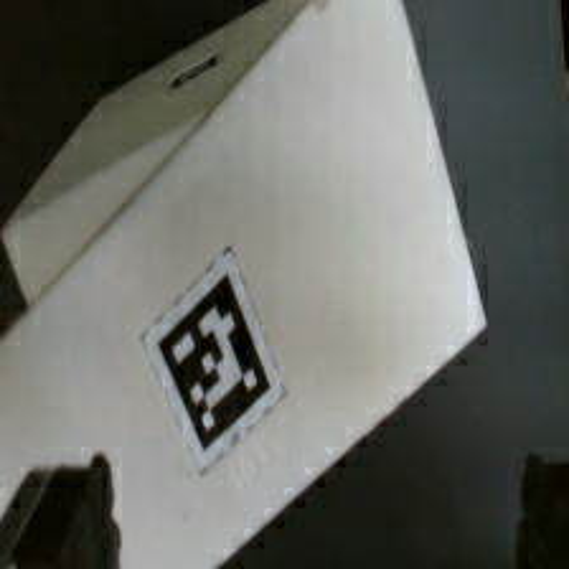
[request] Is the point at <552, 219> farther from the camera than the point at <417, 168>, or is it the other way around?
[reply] point at <552, 219>
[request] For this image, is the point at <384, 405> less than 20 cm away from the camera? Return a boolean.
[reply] true
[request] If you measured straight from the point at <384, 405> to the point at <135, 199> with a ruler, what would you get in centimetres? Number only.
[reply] 6.4
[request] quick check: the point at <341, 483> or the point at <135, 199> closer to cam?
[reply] point at <135, 199>
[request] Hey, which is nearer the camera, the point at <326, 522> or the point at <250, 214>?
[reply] point at <250, 214>
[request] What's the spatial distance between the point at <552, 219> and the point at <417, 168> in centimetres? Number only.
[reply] 28.6
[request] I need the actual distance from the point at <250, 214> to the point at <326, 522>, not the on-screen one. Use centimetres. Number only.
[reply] 27.9
